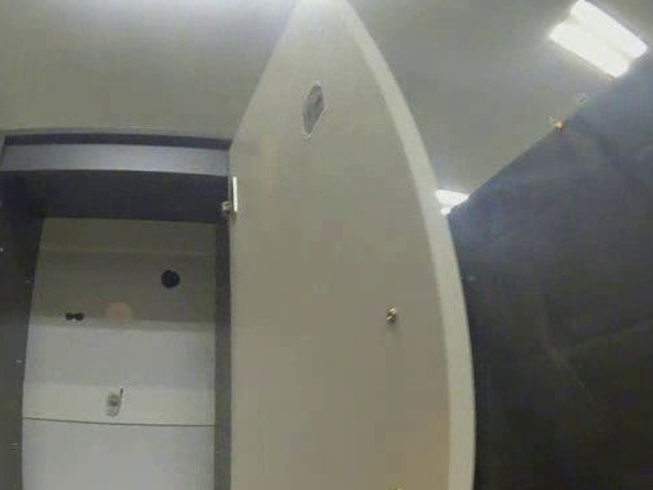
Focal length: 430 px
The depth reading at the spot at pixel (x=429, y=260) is nineteen centimetres.
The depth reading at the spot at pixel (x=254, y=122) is fifty-two centimetres.
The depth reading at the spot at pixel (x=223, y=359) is sixty-four centimetres.
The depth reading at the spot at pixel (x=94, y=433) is fifty-eight centimetres.
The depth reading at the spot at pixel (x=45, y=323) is sixty-four centimetres.
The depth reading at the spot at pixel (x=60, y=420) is fifty-seven centimetres.
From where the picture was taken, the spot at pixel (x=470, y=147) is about two hundred sixty-five centimetres away.
